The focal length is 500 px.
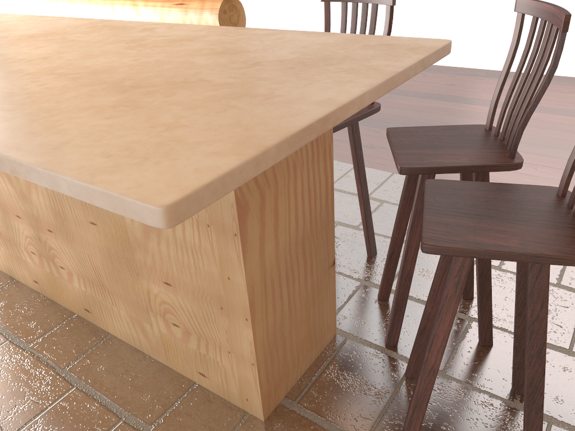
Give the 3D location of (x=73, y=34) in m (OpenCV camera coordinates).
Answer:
(-0.88, -0.74, 2.05)

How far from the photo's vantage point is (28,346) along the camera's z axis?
2.28 m

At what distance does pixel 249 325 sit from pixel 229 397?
47cm

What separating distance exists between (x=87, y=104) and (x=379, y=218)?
2.18m

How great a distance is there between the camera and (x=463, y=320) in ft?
7.37

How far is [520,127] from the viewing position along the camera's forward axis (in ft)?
5.37

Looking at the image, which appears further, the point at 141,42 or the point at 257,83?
the point at 141,42

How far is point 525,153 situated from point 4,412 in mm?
3636

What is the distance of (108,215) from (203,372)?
0.71 metres

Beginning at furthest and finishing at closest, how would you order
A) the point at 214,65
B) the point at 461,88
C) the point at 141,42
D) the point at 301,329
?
the point at 461,88 → the point at 301,329 → the point at 141,42 → the point at 214,65

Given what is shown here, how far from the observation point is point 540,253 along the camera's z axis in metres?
1.22

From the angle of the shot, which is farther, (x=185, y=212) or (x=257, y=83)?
(x=257, y=83)

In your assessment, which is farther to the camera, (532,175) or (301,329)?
(532,175)

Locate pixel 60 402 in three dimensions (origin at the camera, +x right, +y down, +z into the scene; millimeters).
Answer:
(-908, 746, 1990)

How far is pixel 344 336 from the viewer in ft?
7.24

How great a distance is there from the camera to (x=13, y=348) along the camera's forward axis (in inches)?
89.4

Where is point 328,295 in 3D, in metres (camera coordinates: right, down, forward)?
(0.17, 0.33, 2.05)

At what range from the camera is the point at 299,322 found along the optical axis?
1.89m

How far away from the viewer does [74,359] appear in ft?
7.18

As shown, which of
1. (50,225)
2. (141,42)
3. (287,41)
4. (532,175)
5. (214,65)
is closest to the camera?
(214,65)

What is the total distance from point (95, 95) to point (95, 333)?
1.46 meters

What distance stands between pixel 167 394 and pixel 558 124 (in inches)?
151

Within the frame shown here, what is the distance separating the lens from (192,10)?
12.1ft
